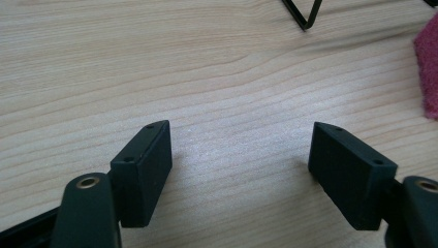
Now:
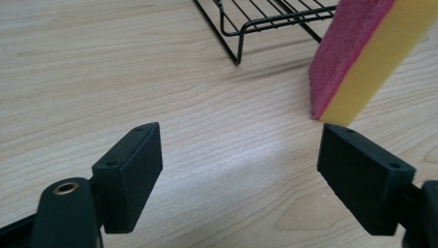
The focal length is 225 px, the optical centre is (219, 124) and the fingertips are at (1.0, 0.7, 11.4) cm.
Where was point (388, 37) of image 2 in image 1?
out of view
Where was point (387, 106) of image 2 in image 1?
out of view
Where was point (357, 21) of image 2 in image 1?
out of view
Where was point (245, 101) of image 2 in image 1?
[319, 83]
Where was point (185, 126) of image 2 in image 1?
[231, 114]
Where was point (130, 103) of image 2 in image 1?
[155, 76]
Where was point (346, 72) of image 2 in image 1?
out of view
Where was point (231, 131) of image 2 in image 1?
[301, 127]
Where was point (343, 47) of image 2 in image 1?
out of view
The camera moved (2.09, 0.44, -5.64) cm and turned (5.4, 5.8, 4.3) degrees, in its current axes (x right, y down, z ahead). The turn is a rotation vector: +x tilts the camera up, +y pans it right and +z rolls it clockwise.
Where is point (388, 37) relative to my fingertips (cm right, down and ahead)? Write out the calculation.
Match in image 1: out of view, so can't triangulate
Depth ≈ 12.0 cm
Right of the camera ≈ 9.2 cm
Down from the camera ≈ -4.7 cm
From the fingertips = (right, down, depth) - fingertips = (9.2, -4.7, 12.0) - (1.0, 0.7, 11.4) = (8.2, -5.4, 0.6) cm
Between the fingers? no
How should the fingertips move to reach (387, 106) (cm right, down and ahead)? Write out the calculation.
Match in image 1: out of view, so can't triangulate
Depth ≈ 19.8 cm
Right of the camera ≈ 15.0 cm
Down from the camera ≈ -1.5 cm
From the fingertips = (right, down, depth) - fingertips = (15.0, -1.5, 19.8) - (1.0, 0.7, 11.4) = (14.0, -2.2, 8.4) cm
Between the fingers? no
